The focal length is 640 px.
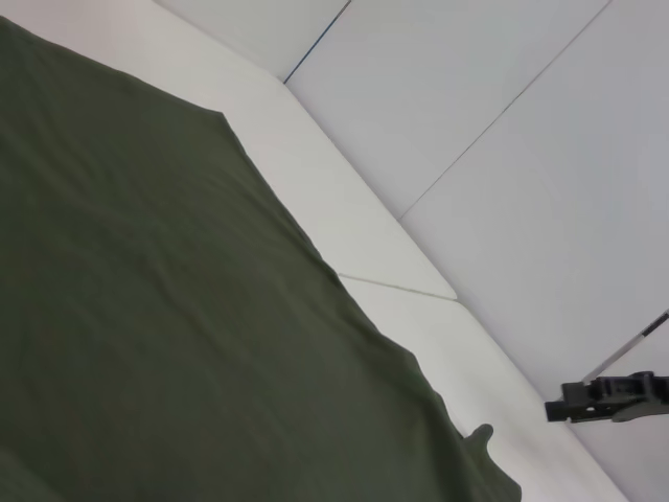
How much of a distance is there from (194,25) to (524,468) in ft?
2.716

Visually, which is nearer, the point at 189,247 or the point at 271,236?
the point at 189,247

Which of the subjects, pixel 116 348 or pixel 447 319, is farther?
pixel 447 319

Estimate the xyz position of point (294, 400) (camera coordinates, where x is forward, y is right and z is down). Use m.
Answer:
(0.442, -0.023, 0.101)

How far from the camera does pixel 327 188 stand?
0.919m

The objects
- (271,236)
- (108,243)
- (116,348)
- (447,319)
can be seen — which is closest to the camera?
(116,348)

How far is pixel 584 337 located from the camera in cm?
90.0

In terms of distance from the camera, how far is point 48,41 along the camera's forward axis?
0.589 metres

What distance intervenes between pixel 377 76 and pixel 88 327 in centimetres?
89.6

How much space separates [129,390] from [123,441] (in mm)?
34

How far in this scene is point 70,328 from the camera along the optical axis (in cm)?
34.3

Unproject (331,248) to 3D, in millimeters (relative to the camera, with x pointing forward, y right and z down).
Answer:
(741, 5, -8)

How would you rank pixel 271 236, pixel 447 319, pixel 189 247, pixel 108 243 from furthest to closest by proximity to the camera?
pixel 447 319 → pixel 271 236 → pixel 189 247 → pixel 108 243

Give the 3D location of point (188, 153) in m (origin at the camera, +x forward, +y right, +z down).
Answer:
(0.632, -0.137, -0.101)

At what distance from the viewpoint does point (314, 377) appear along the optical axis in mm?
485

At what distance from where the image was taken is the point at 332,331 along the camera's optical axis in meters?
0.567

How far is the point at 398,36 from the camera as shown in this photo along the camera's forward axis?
1127mm

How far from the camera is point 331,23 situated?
1.209 meters

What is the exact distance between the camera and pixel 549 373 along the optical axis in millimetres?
920

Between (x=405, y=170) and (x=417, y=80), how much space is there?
0.158m

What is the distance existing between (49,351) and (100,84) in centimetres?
35.9

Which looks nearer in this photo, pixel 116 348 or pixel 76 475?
pixel 76 475

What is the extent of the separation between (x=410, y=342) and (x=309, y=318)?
0.604 feet
